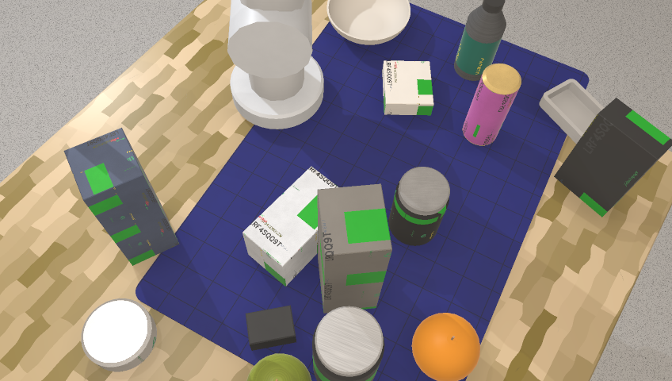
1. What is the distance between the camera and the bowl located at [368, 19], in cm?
Around 101.9 centimetres.
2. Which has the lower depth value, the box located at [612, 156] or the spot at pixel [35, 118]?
Closer: the box located at [612, 156]
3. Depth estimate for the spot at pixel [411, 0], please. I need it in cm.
Maybe 211.2 centimetres.
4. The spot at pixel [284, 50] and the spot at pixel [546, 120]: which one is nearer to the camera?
Closer: the spot at pixel [284, 50]
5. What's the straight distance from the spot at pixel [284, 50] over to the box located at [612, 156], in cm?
Around 44.6 centimetres.
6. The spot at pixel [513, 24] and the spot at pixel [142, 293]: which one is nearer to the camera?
The spot at pixel [142, 293] sits closer.
